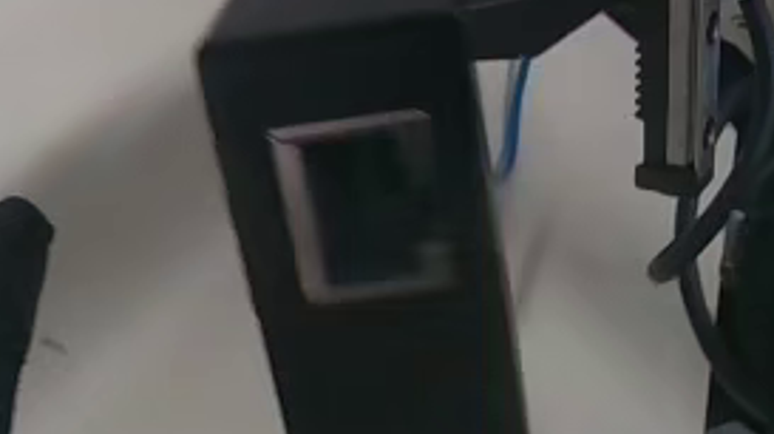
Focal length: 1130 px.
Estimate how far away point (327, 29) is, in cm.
8.0
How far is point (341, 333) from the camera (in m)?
0.085
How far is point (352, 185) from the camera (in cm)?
8.2
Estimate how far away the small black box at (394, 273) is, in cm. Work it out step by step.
Physical size ~ 1.9 cm
Endpoints: (253, 295), (500, 258)
Size in the image = sqrt((500 - 253)**2 + (295 - 258)**2) = 250 px
Distance from the camera = focal length * physical size / size in the image = 1130 * 1.9 / 250 = 8.6 cm
